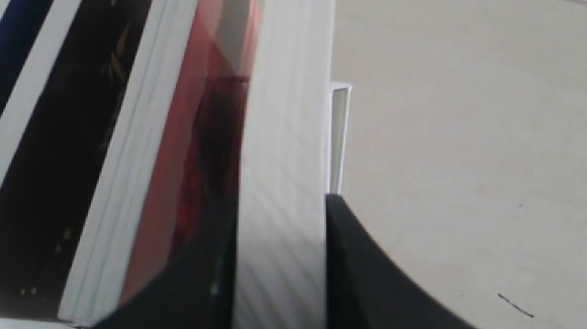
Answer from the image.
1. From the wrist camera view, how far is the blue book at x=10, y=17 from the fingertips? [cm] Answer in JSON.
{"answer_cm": 12.9}
